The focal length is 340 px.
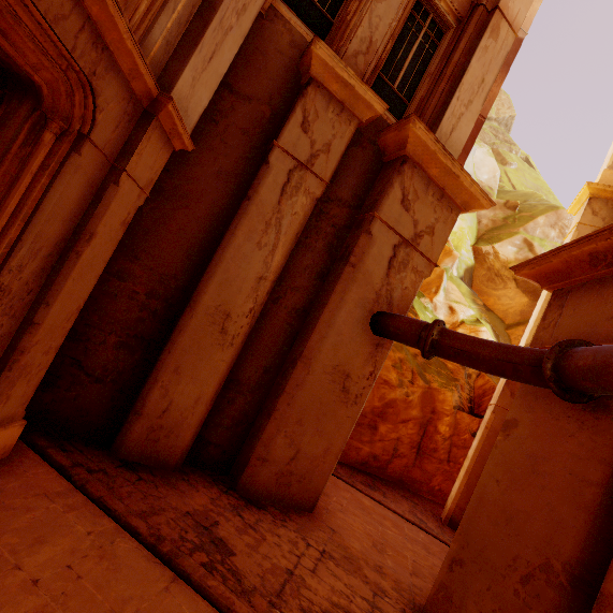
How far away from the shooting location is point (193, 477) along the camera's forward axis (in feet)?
19.1

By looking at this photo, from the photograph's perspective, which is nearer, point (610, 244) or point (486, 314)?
point (610, 244)

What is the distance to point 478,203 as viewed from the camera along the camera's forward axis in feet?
24.9

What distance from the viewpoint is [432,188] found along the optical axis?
288 inches

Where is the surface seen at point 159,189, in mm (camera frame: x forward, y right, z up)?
(5543, -2372, 1869)

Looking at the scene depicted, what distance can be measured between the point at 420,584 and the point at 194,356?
5.77 metres

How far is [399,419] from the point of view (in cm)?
1267

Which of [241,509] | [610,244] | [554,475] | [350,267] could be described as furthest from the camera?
[350,267]

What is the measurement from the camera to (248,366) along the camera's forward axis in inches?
255

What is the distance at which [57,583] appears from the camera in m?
2.85

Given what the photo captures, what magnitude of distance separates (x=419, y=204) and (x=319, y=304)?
291 centimetres

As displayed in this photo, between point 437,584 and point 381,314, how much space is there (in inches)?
174

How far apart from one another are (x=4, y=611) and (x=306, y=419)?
462cm

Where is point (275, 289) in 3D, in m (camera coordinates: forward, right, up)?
(6.60, -0.61, 0.32)

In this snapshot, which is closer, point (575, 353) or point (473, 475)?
point (575, 353)

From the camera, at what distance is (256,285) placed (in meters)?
6.02

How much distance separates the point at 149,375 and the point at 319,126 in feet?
17.2

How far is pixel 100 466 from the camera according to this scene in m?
4.80

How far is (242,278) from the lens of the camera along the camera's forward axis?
5911 millimetres

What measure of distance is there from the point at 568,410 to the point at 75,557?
5.83 metres

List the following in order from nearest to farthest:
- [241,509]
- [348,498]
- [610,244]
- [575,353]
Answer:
[575,353]
[610,244]
[241,509]
[348,498]

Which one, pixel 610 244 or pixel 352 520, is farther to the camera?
pixel 352 520

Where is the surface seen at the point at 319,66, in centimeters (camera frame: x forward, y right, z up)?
(609, 21, 411)
